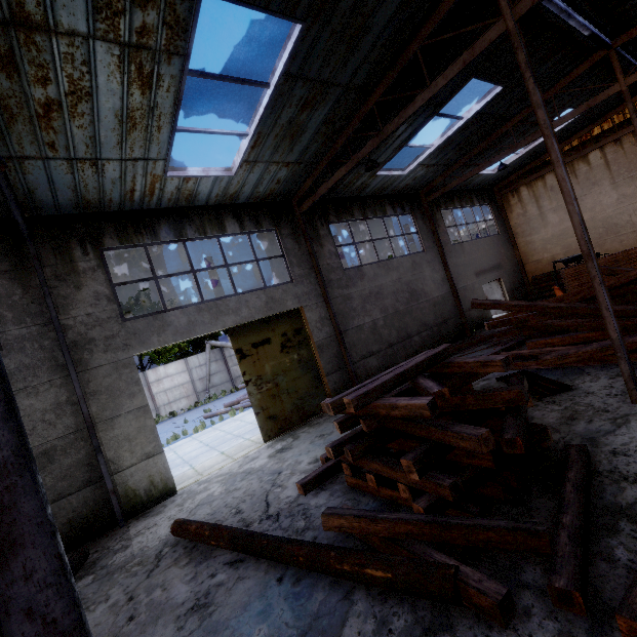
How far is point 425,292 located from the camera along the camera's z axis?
15886 millimetres

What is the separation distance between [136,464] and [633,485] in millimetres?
9725

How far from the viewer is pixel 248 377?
34.8ft

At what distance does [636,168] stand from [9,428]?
952 inches

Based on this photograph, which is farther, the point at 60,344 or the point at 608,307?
the point at 60,344

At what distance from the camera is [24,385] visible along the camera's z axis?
7490mm

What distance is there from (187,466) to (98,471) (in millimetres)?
3593

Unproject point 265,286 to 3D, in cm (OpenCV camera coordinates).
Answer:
(-185, -111, 1134)

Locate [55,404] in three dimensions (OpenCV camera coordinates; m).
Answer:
(-6.20, 2.02, 7.73)

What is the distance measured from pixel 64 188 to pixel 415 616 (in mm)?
10227

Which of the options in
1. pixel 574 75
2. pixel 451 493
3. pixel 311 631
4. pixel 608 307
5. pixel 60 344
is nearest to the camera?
pixel 311 631

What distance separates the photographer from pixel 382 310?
14.1 meters

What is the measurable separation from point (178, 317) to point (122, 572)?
5919 millimetres

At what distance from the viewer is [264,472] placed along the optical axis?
8.29 meters

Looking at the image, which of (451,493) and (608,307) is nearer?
(451,493)

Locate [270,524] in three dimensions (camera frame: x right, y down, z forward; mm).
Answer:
(-870, 3706, 5907)

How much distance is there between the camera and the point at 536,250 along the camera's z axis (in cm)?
2075

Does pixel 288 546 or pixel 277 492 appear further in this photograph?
pixel 277 492

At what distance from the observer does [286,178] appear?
10993 millimetres

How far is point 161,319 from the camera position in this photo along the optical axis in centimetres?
930

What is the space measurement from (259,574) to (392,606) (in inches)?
82.7

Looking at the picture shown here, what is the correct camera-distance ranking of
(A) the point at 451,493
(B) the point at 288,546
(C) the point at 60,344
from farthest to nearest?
(C) the point at 60,344 > (B) the point at 288,546 > (A) the point at 451,493

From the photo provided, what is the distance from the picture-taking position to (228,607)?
4320mm
